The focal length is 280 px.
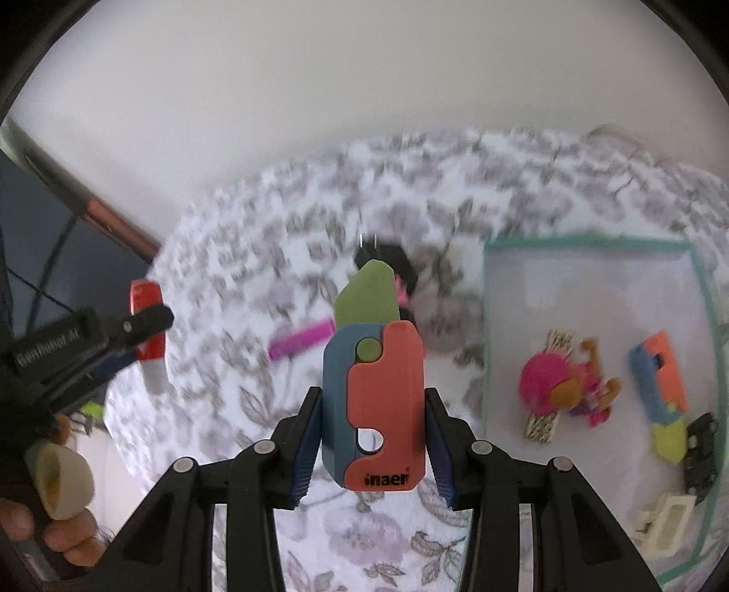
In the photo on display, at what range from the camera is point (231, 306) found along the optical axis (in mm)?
360

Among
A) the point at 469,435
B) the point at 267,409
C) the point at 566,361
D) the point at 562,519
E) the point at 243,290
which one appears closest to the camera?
the point at 562,519

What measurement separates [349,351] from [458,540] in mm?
177

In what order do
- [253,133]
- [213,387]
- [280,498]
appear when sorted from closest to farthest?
[280,498] → [213,387] → [253,133]

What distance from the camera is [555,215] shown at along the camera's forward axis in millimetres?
221

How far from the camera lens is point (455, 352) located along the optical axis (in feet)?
0.718

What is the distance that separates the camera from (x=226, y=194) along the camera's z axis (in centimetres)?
55.3

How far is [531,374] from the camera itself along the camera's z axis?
148 mm

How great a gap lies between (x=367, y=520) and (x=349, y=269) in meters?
0.244

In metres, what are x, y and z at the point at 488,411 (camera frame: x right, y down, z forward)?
(0.088, 0.068, 0.188)

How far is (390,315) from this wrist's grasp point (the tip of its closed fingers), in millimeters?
40

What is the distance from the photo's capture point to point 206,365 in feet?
1.104

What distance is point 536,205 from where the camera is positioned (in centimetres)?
23.4

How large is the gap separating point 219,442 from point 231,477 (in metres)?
0.277

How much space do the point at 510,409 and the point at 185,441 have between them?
15.47 inches

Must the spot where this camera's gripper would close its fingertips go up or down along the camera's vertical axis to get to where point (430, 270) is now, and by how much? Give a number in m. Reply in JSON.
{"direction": "up", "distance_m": 0.084}

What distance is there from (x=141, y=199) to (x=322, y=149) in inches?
37.17

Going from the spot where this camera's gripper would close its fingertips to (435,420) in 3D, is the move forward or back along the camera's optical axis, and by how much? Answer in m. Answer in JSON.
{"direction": "back", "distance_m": 0.034}

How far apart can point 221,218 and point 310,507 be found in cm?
54.5

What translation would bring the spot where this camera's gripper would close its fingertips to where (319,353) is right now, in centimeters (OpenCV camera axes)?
(-5.0, -0.5, 14.1)

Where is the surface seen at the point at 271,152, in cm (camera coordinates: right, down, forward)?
(-20.9, -35.9, 49.5)

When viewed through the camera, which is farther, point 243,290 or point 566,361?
point 243,290

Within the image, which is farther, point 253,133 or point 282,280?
point 253,133

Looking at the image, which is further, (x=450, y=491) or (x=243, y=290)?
(x=243, y=290)

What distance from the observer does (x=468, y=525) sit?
15.9 centimetres

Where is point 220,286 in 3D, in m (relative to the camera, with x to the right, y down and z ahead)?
(-0.234, -0.055, 0.395)

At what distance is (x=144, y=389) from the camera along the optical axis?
0.400 m
